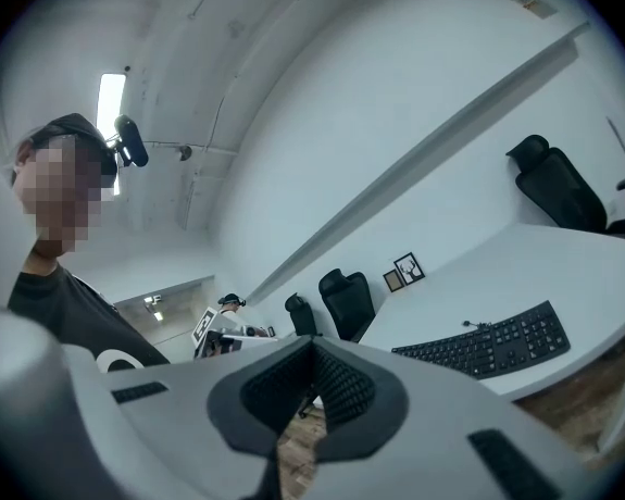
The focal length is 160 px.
<question>Pick the farther one: the point at <412, 251> or the point at <205, 255>.</question>
<answer>The point at <205, 255>.</answer>
<question>Distance from camera to the point at <362, 300> minus distance to the point at <391, 324>: what is it, in cm?</question>
<answer>Approximately 45.9 cm.</answer>
<question>camera to the point at <403, 204> distance pls
Report lengths in cm.</question>
<answer>Approximately 99.4 cm.</answer>
<question>From where this photo was taken, how far away is the point at <403, 352>, in cm?</question>
<answer>Approximately 36.6 cm.</answer>
<question>Compute the depth of the point at <337, 245> in camera coordinates. Report lengths in cm.</question>
<answer>Approximately 135.7 cm.</answer>
<question>Distance, the point at <205, 255> to the point at <362, 300>, in cm?</question>
<answer>Approximately 248.8 cm.</answer>
